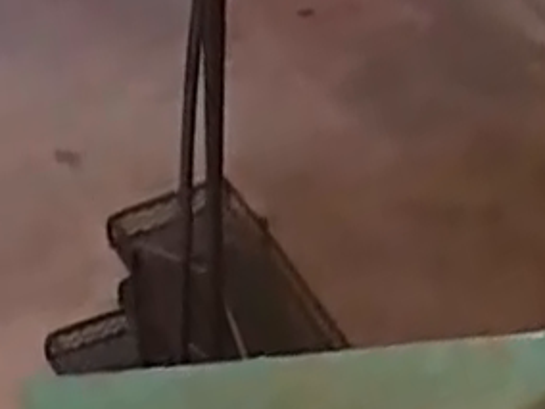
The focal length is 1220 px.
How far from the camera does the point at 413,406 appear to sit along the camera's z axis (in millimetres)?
629

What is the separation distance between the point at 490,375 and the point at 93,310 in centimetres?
91.7

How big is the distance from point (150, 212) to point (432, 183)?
667mm

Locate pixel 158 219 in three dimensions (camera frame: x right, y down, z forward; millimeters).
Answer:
(-129, 17, 1377)

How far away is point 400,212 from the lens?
1828 millimetres

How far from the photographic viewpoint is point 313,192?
179.2 centimetres

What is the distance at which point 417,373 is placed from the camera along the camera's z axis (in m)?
0.639

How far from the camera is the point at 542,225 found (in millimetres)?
1946

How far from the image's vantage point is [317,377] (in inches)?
24.93

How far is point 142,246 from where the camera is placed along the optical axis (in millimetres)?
1296

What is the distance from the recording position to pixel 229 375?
2.087 feet

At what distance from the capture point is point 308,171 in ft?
5.941

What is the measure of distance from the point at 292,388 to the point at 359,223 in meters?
1.177

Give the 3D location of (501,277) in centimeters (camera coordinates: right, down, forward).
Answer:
(33.8, 10.9, 185.4)

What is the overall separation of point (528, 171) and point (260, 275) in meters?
0.731

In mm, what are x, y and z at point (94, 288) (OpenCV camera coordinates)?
(-224, 107, 1527)

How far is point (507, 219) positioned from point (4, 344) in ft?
2.710
